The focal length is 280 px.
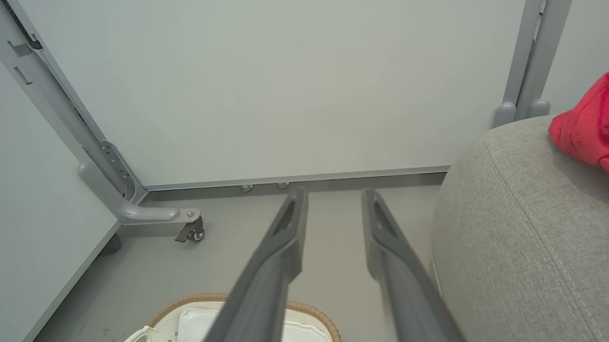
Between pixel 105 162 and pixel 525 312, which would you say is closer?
pixel 525 312

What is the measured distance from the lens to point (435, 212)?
42.7cm

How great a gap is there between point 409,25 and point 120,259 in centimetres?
87.1

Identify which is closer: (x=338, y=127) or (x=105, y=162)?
(x=338, y=127)

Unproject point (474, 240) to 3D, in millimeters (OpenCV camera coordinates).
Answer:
(177, 73, 281)

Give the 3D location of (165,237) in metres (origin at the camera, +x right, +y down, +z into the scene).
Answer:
(-0.374, 0.180, 0.784)

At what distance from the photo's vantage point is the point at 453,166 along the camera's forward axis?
1.258 ft

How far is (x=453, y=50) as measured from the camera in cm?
51.7

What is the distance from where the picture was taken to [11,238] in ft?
1.687

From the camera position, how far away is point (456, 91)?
1.842ft

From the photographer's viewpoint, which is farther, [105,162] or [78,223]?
[105,162]

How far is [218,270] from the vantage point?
2.171ft

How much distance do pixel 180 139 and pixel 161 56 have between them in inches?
8.11

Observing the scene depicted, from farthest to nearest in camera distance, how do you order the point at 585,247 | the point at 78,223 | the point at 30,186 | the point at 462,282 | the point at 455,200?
1. the point at 78,223
2. the point at 30,186
3. the point at 455,200
4. the point at 462,282
5. the point at 585,247

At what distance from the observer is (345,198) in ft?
2.491

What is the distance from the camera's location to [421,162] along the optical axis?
2.217 feet

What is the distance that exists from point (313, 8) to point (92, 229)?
68.0 centimetres

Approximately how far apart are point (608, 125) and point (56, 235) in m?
0.854

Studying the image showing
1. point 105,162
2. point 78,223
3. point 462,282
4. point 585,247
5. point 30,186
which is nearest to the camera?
point 585,247

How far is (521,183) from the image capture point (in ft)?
0.850

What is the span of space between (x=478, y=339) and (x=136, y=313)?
0.656m

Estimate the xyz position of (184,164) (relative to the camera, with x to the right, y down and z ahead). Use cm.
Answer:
(-32.0, -1.6, 78.4)

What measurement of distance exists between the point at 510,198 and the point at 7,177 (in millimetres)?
774
